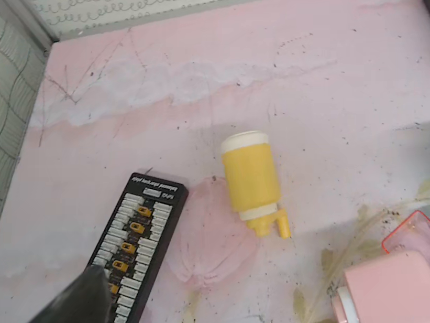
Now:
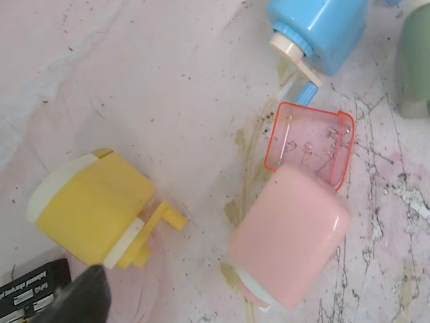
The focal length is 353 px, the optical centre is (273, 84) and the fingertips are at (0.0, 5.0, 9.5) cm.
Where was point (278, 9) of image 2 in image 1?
out of view
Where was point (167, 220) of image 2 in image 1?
[280, 223]
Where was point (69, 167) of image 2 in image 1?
[263, 136]
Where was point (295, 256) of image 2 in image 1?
[394, 317]
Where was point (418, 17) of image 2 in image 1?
out of view
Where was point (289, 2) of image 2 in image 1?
out of view
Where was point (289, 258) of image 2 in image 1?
[389, 315]
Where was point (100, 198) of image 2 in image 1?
[266, 171]
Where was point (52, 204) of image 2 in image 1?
[242, 149]
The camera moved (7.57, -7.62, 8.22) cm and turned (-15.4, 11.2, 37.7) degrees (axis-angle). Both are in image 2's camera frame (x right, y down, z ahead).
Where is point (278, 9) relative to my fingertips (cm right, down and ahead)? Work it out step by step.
Same point in image 1: out of view, so can't triangulate
Depth by eye: about 23.7 cm
Right of the camera: about 0.4 cm
Down from the camera: about -4.7 cm
Offset = (right, down, depth) - fingertips = (0.4, -4.7, 23.7) - (0.0, 5.0, 9.5) = (0.4, -9.7, 14.2) cm
Between the fingers? no
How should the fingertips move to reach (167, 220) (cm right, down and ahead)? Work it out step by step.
Same point in image 1: (280, 223)
Lens distortion: small
Corrected for the turn = (280, 223) rotated by (15.4, -11.2, -37.7) degrees = (266, 118)
Parallax in y = 118 - 220 = -102 px
Pixels from centre = 118 - 84 = 34 px
Depth = (focal length * move down - pixels from centre * move ahead) / parallax = (353 * (-7.62) - 34 * 8.22) / (-102) = (-2689.86 - 279.48) / (-102) = -2969.34 / (-102) = 29.1 cm
Right of the camera: about -8.7 cm
Down from the camera: about 10.5 cm
Offset = (right, down, depth) - fingertips = (-8.7, 10.5, 29.1) - (0.0, 5.0, 9.5) = (-8.7, 5.5, 19.6) cm
Between the fingers? no
